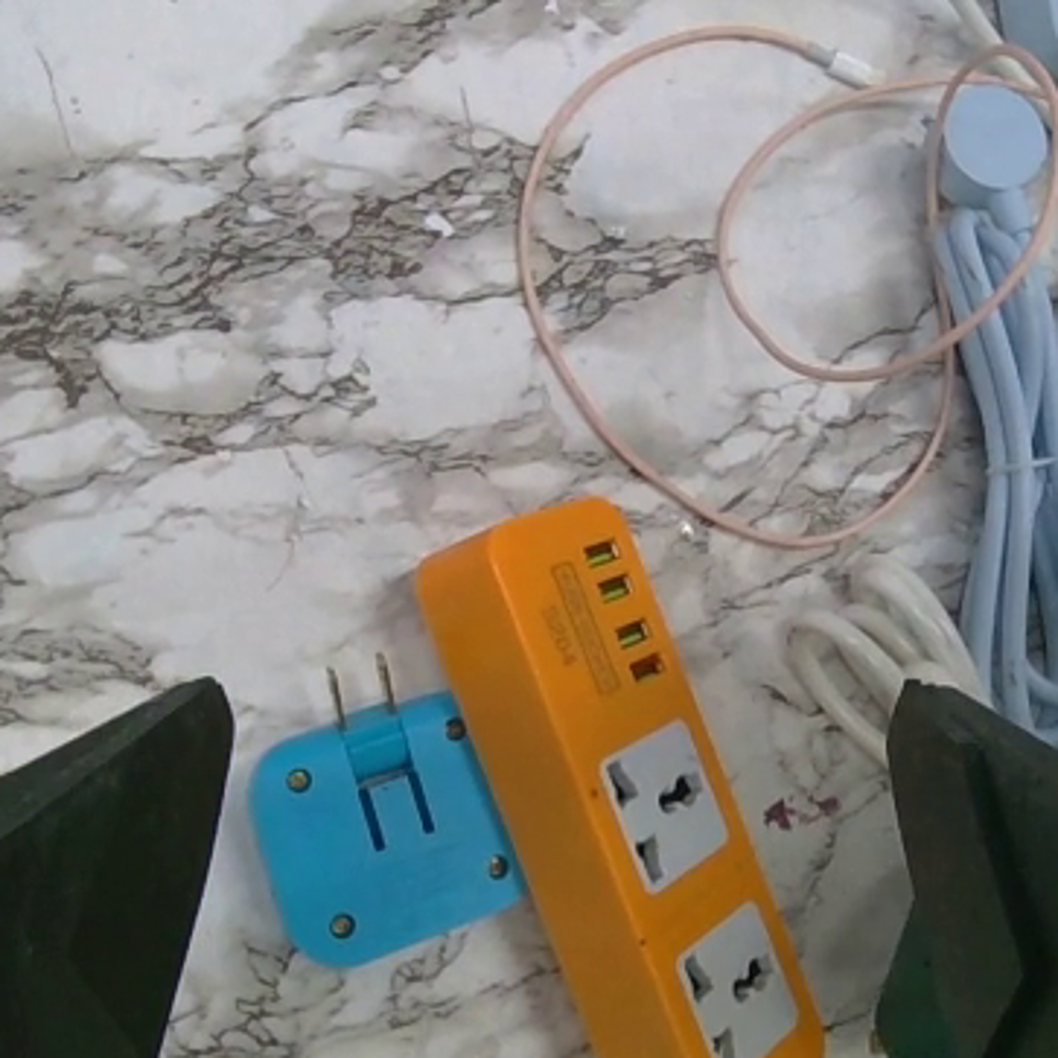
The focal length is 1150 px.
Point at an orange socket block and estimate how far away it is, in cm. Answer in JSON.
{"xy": [561, 657], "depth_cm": 27.3}
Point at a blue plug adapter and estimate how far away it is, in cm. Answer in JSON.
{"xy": [386, 852], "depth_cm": 27.6}
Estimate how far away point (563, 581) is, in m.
0.279
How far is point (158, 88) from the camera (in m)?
0.305
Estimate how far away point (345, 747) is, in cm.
27.8
